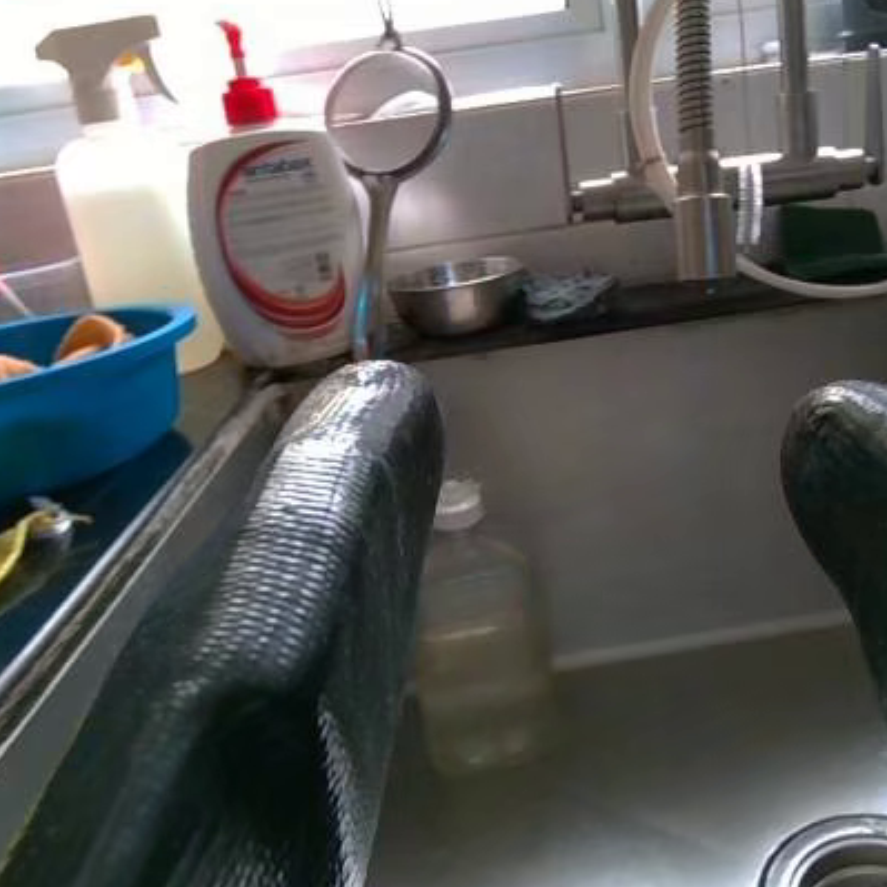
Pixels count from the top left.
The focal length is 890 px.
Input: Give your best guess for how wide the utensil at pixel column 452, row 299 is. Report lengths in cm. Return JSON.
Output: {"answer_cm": 7.3}
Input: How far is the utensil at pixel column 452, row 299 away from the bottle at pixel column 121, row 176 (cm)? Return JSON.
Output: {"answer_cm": 20.2}
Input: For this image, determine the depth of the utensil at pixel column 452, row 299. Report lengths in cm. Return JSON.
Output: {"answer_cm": 51.1}
